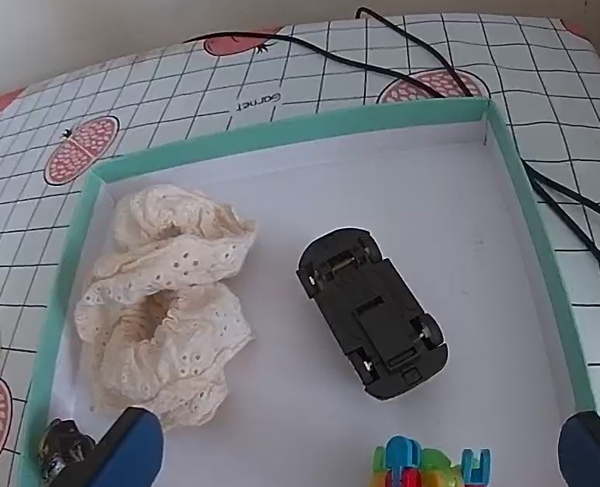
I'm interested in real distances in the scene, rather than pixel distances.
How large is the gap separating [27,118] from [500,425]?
462mm

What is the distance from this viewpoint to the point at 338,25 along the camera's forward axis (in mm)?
351

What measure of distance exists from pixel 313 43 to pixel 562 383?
293 mm

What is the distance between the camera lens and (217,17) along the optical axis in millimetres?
439

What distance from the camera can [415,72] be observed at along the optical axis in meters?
0.30

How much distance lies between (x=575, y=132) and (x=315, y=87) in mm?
169

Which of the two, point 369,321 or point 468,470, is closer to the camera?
point 468,470

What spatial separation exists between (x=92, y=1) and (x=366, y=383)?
479mm

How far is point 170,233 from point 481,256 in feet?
0.47

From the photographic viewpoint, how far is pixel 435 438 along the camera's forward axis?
0.548 ft

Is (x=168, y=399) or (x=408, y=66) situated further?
(x=408, y=66)

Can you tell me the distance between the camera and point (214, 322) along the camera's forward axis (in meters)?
0.18

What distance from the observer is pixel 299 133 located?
0.826ft

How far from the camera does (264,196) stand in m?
0.26

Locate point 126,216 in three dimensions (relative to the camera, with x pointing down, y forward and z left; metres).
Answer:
(-0.014, 0.225, 0.086)

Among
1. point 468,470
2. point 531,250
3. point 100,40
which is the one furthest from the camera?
point 100,40

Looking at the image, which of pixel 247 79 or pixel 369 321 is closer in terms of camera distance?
pixel 369 321

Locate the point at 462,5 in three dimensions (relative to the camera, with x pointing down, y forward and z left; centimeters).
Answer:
(-22.2, 38.2, -14.2)

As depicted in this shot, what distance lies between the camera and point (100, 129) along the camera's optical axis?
13.69 inches

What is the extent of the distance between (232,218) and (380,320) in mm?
99

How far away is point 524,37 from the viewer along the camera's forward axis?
0.30 metres

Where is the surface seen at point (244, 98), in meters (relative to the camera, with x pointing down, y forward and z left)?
(-0.100, 0.321, 0.040)

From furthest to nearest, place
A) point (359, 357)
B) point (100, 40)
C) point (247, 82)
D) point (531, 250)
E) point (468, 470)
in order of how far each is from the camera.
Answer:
point (100, 40) > point (247, 82) > point (531, 250) > point (359, 357) > point (468, 470)
